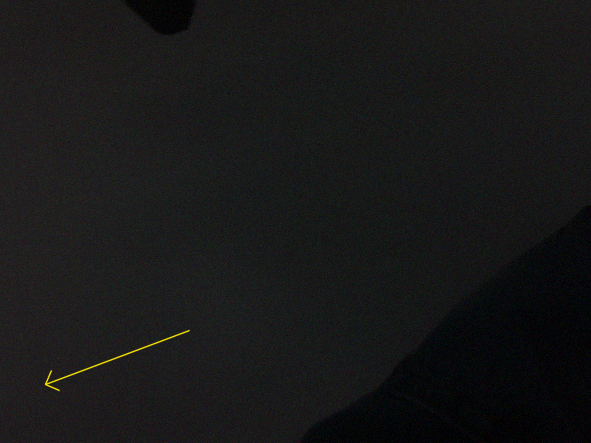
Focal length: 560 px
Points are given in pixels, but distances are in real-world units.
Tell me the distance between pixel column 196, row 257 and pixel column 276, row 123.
94 millimetres
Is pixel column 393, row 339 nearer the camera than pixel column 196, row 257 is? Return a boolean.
true
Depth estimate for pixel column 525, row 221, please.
266 millimetres
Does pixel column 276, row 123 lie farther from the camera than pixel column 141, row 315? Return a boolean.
true
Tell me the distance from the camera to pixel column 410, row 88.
324 millimetres
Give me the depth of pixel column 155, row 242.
304 millimetres
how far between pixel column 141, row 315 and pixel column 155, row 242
42 millimetres
